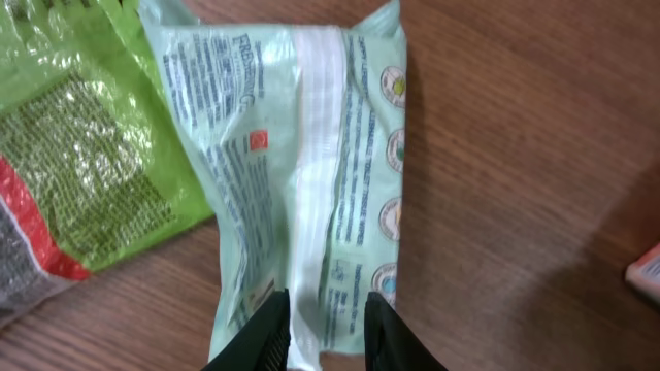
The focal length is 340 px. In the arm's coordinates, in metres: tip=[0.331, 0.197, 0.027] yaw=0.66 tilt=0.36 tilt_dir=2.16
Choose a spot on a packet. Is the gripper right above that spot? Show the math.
Packet: at (287, 92)
Where the gripper would land: (325, 283)
Error right in the image ≈ -0.012 m
Error up in the image ≈ 0.063 m
Image right, in the arm's axes = (cos(yaw), sin(yaw)) = (cos(0.66), sin(0.66)) = (0.790, 0.613)
Image up, in the arm's axes = (-sin(yaw), cos(yaw)) = (-0.613, 0.790)
Move = error right · image right + error up · image up = -0.012 · (0.790, 0.613) + 0.063 · (-0.613, 0.790) = (-0.048, 0.042) m
New position = tip + move = (0.331, 0.197) + (-0.048, 0.042) = (0.283, 0.239) m
Length of the move = √((-0.048)² + 0.042²) = 0.064 m
Lined up (within 0.02 m)? 0.064 ≥ 0.02, so no
